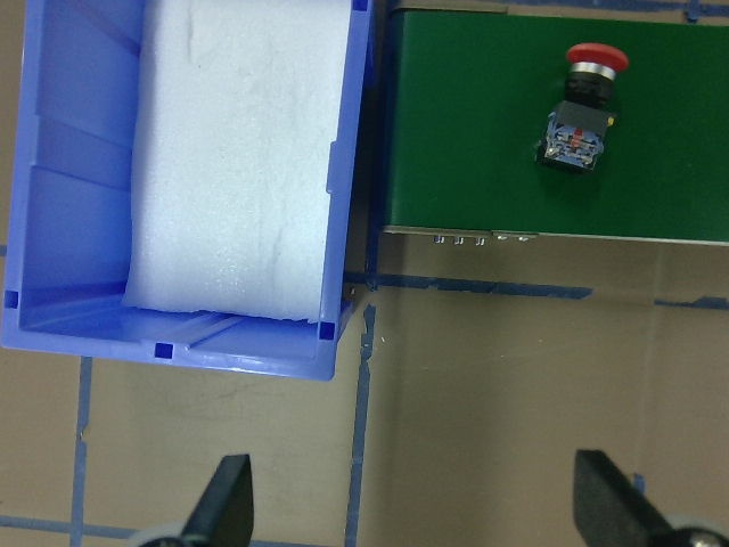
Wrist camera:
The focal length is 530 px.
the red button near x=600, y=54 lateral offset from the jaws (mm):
138 to the right
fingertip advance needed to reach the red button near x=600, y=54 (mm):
206
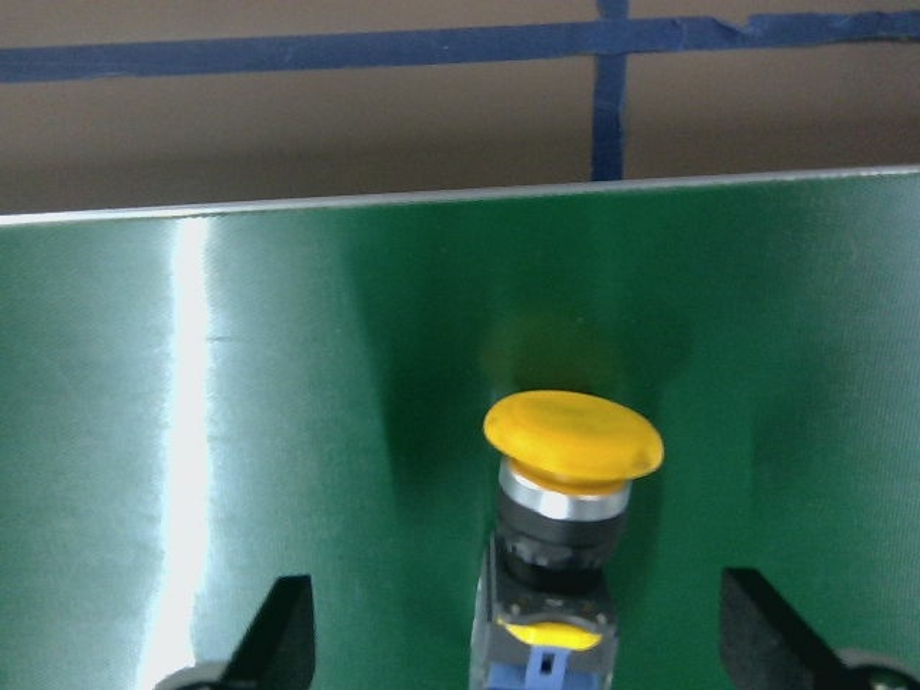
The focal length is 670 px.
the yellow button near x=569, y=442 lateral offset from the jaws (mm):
12 to the right
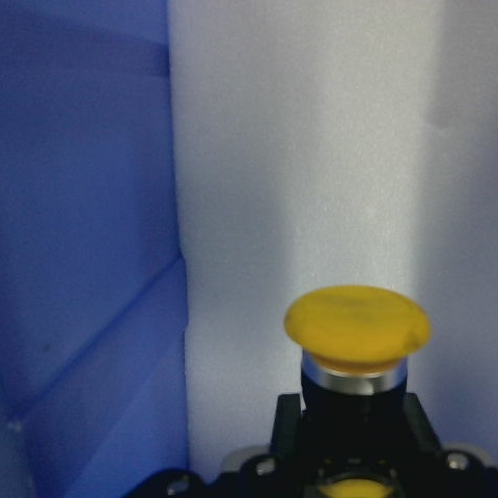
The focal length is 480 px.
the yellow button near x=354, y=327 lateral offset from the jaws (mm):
1 to the right
